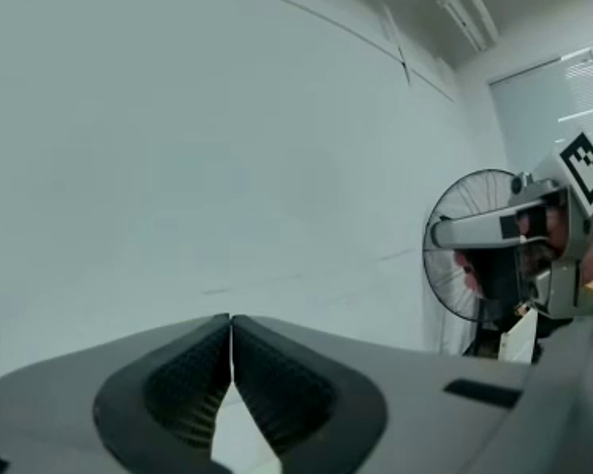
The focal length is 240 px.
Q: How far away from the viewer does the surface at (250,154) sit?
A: Its depth is about 65 cm.
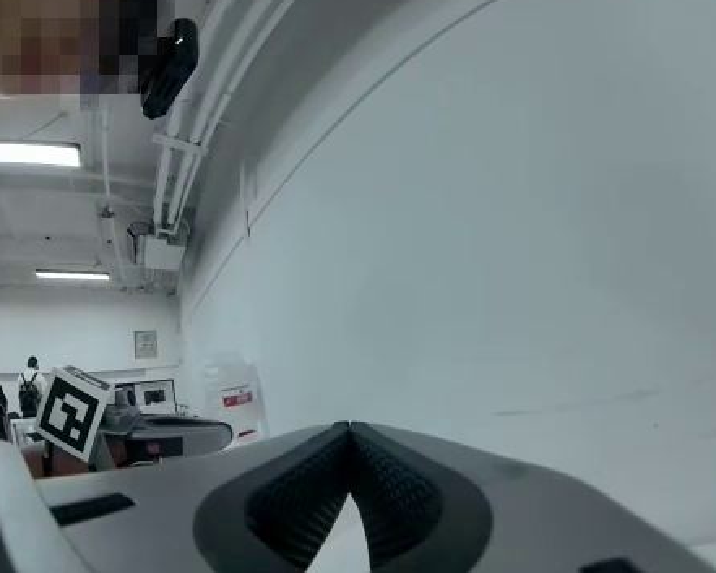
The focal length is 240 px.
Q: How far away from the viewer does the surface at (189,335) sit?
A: Its depth is about 332 cm.
